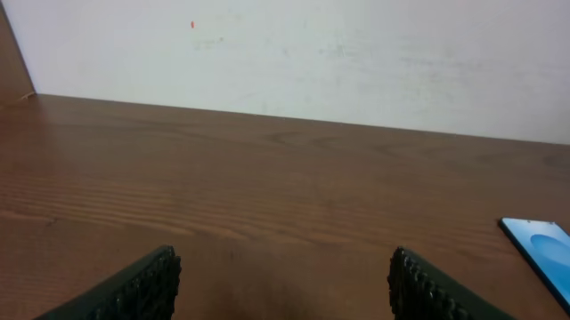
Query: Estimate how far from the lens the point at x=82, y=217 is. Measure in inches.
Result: 12.5 in
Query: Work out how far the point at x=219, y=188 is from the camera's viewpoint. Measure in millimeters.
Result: 384 mm
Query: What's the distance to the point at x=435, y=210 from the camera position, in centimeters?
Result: 38.7 cm
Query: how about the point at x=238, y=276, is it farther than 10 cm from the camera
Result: Yes
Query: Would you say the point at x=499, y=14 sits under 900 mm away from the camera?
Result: Yes
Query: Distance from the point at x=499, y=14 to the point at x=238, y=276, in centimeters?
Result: 60.7 cm
